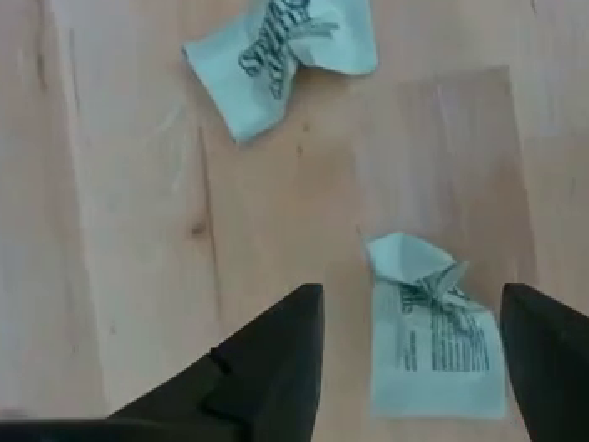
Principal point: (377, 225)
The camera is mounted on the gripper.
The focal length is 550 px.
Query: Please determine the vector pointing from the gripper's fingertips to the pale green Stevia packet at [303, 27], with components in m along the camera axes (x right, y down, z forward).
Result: (-0.029, -0.070, 0.035)
